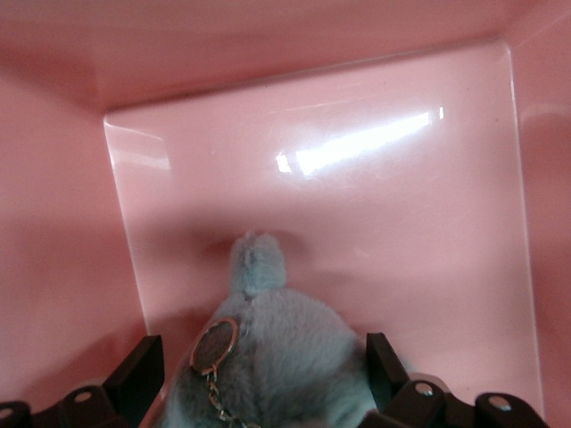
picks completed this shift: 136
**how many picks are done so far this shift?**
136 picks

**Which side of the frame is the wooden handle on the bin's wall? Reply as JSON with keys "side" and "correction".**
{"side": null, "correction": "No wooden handle is visible; the bin's walls look like plain glossy plastic."}

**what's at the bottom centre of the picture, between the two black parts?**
a fuzzy plush toy

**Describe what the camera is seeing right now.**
A wrist-camera view into a glossy pink container, with black gripper fingers on either side of a fluffy grey-blue plush that has a metal ring and chain.

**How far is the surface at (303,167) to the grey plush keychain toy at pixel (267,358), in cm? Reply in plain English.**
The distance is about 9.6 cm.

